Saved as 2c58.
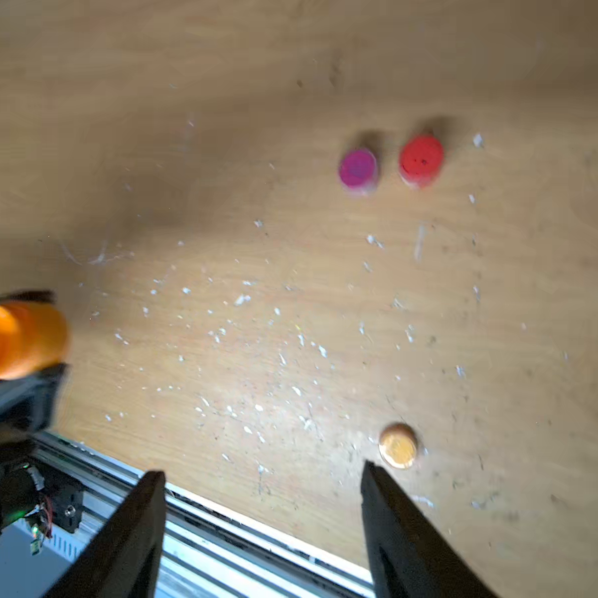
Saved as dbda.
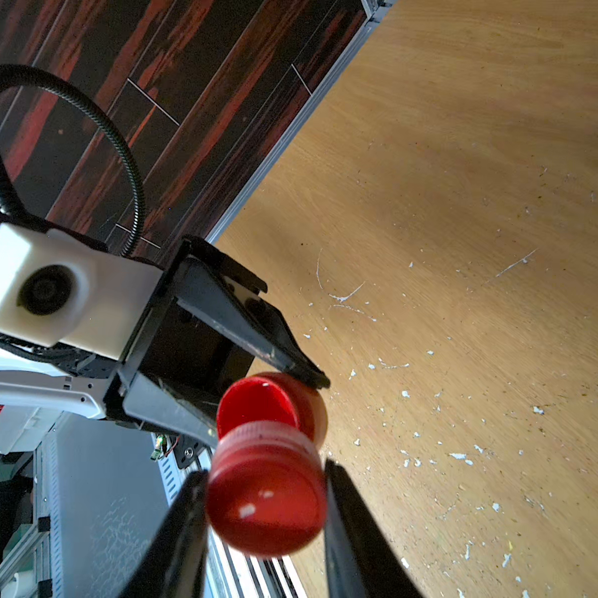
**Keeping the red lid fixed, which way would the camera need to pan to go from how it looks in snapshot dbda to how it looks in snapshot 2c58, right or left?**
left

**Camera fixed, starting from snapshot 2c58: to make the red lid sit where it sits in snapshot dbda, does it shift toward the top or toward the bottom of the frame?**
toward the bottom

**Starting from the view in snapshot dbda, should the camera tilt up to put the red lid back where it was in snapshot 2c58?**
no

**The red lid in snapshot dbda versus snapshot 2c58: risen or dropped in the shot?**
dropped

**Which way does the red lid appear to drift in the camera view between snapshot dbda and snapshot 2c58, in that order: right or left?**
right

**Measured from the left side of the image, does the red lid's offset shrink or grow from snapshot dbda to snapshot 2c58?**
grow

